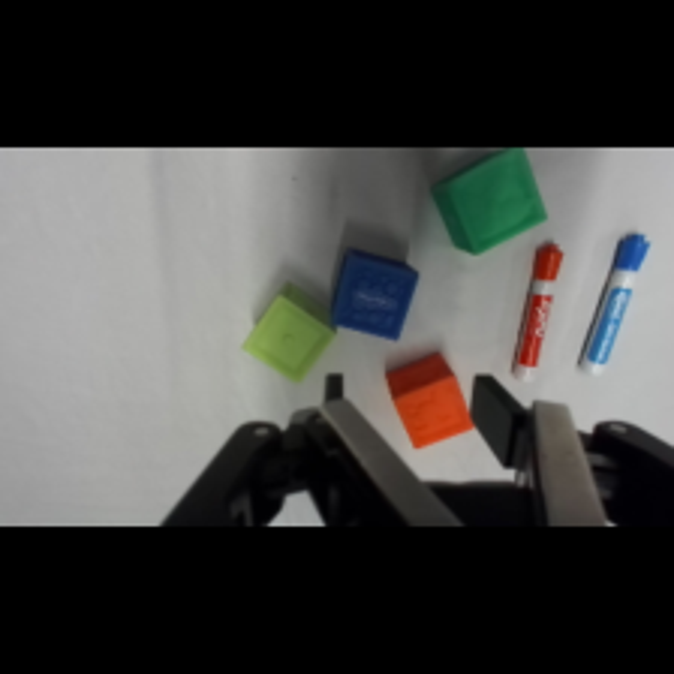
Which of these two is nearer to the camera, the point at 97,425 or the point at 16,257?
the point at 16,257

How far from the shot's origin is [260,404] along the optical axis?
36.9 cm

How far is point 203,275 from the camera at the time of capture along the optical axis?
1.071 feet

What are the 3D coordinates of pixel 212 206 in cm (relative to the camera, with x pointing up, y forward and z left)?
(11.5, 30.8, 10.7)

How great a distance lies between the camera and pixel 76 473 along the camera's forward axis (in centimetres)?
39.6

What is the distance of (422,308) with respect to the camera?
337mm

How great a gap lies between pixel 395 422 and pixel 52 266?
1.155 feet

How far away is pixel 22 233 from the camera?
1.032ft

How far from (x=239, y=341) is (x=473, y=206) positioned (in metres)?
0.231

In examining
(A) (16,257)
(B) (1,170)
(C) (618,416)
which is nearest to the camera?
(B) (1,170)

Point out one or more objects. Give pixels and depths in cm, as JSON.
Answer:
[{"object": "red-and-white marker", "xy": [537, 308], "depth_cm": 32.4}, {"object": "blue cube", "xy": [374, 293], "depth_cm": 28.1}, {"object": "orange cube", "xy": [428, 398], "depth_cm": 31.2}, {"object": "dark green cube", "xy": [488, 200], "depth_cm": 25.9}, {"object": "blue-and-white marker", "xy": [612, 299], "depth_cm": 32.3}, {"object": "lime-green cube", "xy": [290, 335], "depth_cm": 29.2}]

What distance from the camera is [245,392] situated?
14.35 inches

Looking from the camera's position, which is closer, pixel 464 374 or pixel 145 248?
pixel 145 248

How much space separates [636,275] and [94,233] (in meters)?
0.470

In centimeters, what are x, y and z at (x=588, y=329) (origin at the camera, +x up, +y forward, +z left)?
(1.1, 34.4, -23.6)

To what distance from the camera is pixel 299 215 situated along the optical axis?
1.017 ft

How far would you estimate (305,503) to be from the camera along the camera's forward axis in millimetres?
410

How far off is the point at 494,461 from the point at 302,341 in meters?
0.257
